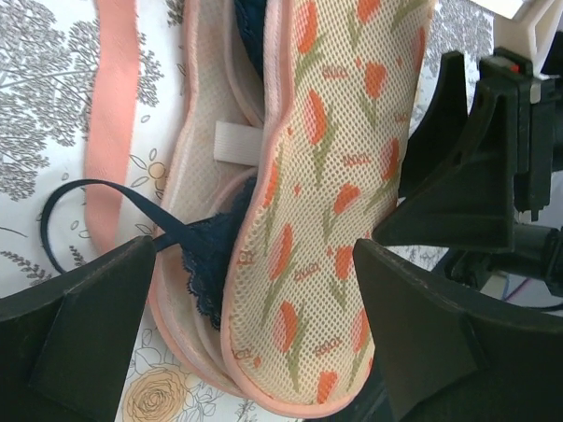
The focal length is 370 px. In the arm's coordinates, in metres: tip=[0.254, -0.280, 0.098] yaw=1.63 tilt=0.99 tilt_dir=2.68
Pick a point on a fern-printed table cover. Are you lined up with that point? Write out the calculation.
Fern-printed table cover: pixel (33, 48)
Spot straight below the gripper: (208, 234)
Error right in the image ≈ -0.068 m
Error up in the image ≈ 0.086 m
Image right, in the arm's axes = (cos(yaw), sin(yaw)) = (cos(1.63), sin(1.63)) = (-0.059, 0.998)
Image up, in the arm's axes = (-sin(yaw), cos(yaw)) = (-0.998, -0.059)
Move = error right * image right + error up * image up = -0.068 * (-0.059, 0.998) + 0.086 * (-0.998, -0.059) = (-0.082, -0.073) m
Goal = tip + move = (0.254, -0.280) + (-0.082, -0.073) = (0.172, -0.353) m
Distance to move = sqrt((-0.082)^2 + (-0.073)^2) = 0.110 m
Lined up (within 0.02 m)? 0.110 >= 0.02, so no
